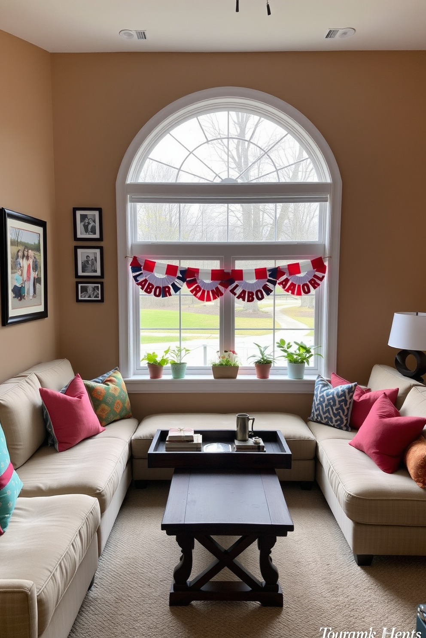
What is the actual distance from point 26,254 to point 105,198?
0.84m

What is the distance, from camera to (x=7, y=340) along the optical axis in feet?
10.1

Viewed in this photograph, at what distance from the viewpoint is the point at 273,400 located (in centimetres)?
384

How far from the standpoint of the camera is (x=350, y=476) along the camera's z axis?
2607 millimetres

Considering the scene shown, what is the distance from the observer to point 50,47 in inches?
139

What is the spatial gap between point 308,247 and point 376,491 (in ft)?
6.83

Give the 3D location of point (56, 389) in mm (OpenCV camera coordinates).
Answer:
(-1113, 501, 3248)

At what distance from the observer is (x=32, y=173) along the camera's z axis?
11.2 feet

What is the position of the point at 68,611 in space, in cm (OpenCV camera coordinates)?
(-61, 123, 192)

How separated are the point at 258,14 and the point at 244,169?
1121mm

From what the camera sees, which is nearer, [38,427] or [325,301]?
[38,427]

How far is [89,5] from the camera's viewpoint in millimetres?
2926

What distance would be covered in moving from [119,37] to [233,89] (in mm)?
930

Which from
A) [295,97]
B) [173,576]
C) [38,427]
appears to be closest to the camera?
[173,576]

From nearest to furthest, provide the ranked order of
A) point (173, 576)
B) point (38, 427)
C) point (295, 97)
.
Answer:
point (173, 576)
point (38, 427)
point (295, 97)

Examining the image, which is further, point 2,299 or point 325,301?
point 325,301

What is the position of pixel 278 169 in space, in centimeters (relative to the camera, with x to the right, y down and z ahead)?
(55, -126, 387)

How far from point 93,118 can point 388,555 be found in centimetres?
370

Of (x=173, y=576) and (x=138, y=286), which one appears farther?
(x=138, y=286)

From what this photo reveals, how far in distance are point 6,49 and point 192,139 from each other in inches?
58.4

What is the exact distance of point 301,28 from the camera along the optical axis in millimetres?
3246

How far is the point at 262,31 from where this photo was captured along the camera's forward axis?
3291 mm

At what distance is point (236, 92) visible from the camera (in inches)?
144
